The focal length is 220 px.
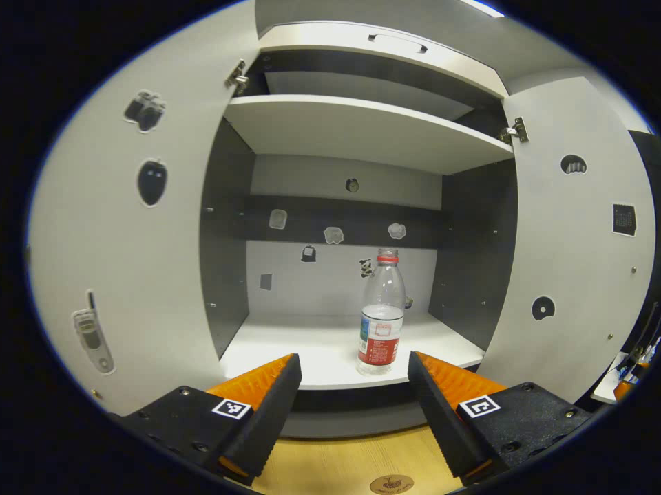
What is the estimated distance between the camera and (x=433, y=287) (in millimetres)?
554

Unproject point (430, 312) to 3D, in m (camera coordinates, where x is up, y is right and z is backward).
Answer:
(-0.210, 0.280, -0.551)

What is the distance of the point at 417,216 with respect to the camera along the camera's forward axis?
534mm

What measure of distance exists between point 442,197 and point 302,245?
1.295 ft

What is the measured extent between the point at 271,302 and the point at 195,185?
0.391m

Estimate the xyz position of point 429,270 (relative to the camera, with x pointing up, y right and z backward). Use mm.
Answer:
(-72, 270, -554)

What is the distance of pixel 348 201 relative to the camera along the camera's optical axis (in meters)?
0.514

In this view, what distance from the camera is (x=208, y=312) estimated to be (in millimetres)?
268

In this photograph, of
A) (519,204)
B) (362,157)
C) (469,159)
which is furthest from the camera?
(362,157)

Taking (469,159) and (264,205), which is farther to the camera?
(264,205)

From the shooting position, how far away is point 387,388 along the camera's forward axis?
42.6 centimetres

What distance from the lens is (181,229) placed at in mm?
187

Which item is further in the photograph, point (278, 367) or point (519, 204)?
point (519, 204)

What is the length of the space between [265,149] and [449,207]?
0.476m

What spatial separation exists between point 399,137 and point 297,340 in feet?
1.562

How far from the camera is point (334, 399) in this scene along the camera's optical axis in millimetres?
391

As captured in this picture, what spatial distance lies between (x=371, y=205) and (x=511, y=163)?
342 mm

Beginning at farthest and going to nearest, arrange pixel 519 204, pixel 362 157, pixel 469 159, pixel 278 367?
pixel 362 157, pixel 469 159, pixel 519 204, pixel 278 367

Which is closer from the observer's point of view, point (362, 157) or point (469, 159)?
point (469, 159)

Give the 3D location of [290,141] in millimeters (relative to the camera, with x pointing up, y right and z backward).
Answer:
(244, -86, -395)

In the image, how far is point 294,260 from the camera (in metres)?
0.514

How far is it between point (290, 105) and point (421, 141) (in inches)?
9.25

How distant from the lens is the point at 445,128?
259 millimetres
